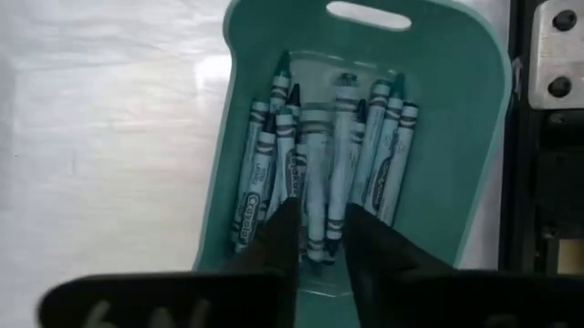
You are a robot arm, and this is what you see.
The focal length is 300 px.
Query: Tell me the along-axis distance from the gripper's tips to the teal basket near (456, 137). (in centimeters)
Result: 2.9 centimeters
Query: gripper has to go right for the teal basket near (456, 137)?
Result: yes
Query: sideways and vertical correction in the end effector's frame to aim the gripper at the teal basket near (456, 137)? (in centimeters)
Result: 6.0 centimeters right / 2.2 centimeters up
